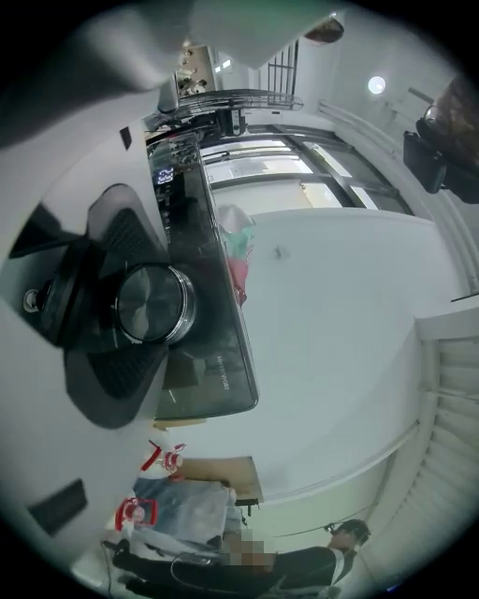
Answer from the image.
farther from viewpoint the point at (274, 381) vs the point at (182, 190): the point at (274, 381)
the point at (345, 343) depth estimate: 84.4 cm
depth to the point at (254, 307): 93.1 cm
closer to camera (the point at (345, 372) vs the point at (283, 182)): the point at (345, 372)
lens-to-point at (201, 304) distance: 9.6 cm
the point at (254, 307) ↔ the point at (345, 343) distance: 71.1 cm
